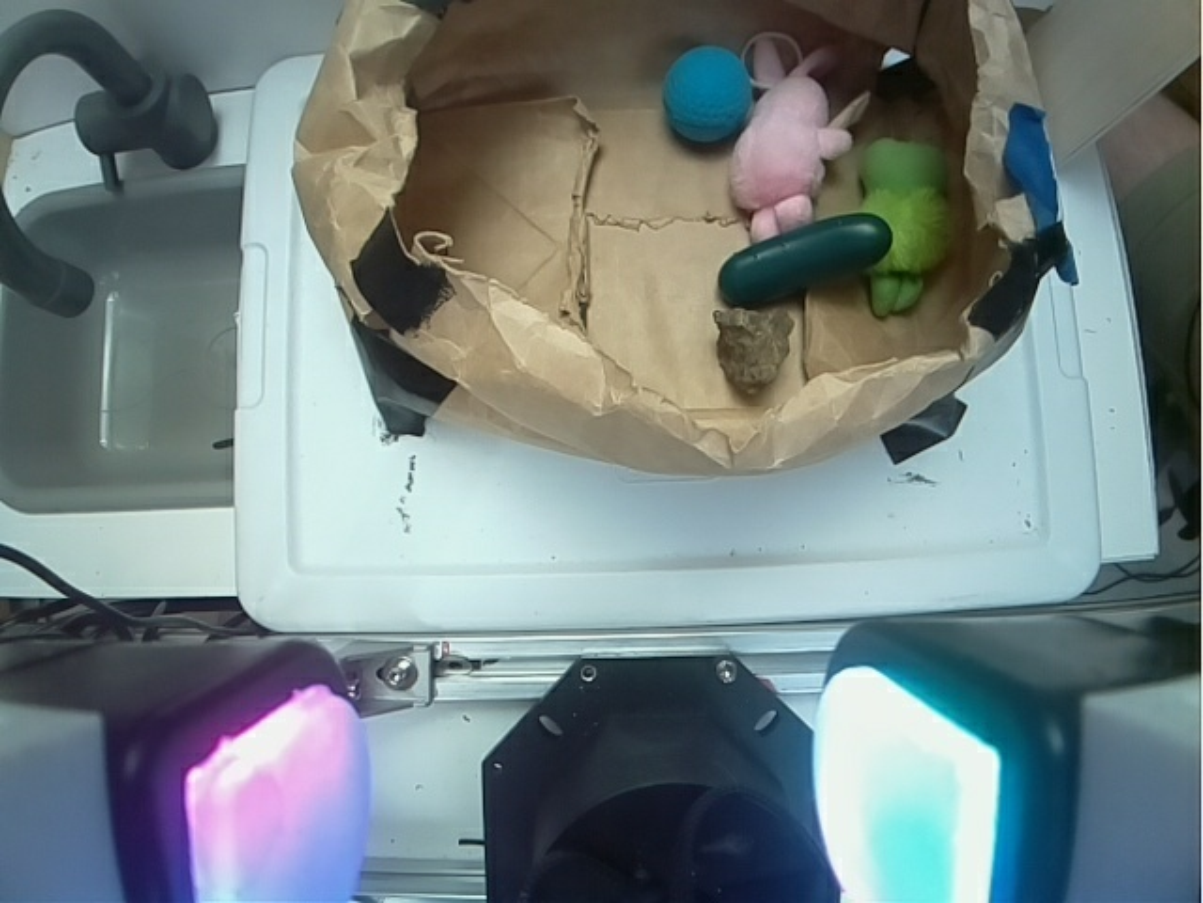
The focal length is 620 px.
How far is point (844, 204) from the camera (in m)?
0.277
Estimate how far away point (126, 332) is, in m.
0.379
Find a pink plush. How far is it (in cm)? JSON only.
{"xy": [786, 142], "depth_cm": 25.9}
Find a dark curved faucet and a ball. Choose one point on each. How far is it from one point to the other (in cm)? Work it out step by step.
Dark curved faucet: at (94, 102), depth ≈ 28.3 cm
Ball: at (709, 91), depth ≈ 26.5 cm
Difference across the image ≈ 30.1 cm
Depth difference = 28.3 - 26.5 = 1.8 cm
Straight-line distance = √(difference across the image² + depth difference²) = √(30.1² + 1.8²) = 30.2 cm
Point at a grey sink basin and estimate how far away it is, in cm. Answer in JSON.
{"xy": [115, 358], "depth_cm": 37.8}
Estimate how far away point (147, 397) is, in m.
0.374
